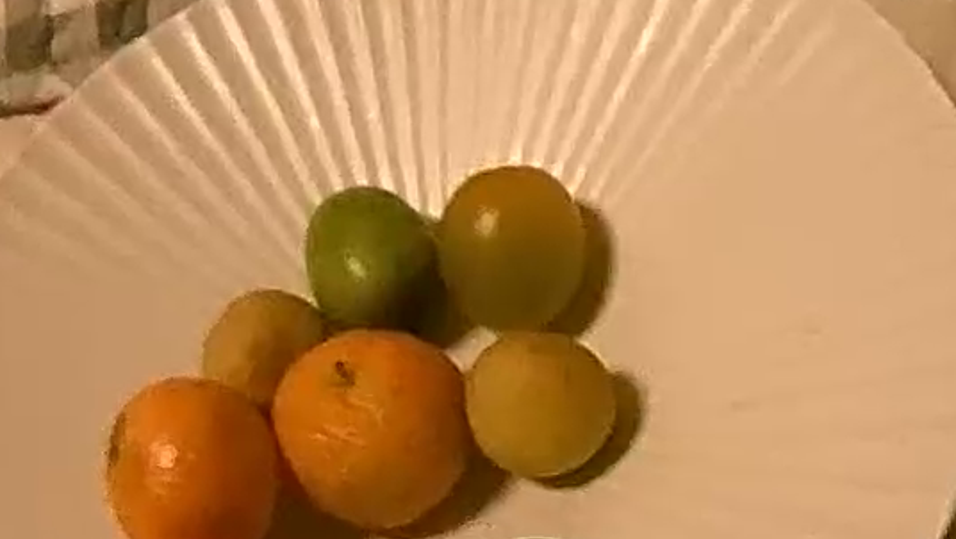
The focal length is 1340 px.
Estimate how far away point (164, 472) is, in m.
0.218
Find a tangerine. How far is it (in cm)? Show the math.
Location: (370, 407)
Edges: (360, 331), (382, 530)
Size in the image = sqrt((382 - 360)^2 + (530 - 331)^2) = 200 px
Actual size: about 3.5 cm
Depth = focal length * actual size / size in the image = 1340 * 3.5 / 200 = 23.4 cm
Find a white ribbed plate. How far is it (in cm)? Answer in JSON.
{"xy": [774, 166], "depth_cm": 24.6}
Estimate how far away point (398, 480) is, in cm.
22.8
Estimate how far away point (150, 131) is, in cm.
28.8
